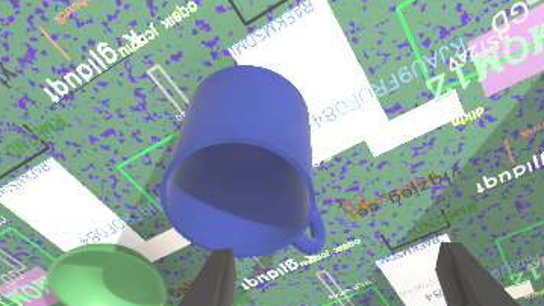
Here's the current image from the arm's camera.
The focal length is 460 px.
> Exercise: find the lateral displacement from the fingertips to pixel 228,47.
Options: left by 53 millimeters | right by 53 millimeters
left by 53 millimeters
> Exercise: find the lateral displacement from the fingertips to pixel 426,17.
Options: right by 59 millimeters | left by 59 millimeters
right by 59 millimeters
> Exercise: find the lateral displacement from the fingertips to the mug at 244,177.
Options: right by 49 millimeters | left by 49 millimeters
left by 49 millimeters
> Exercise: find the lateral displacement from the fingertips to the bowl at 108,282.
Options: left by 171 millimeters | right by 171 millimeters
left by 171 millimeters
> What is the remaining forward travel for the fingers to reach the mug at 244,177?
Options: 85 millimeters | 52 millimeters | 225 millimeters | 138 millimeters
138 millimeters
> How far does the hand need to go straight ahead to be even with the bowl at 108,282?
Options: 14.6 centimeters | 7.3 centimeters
14.6 centimeters
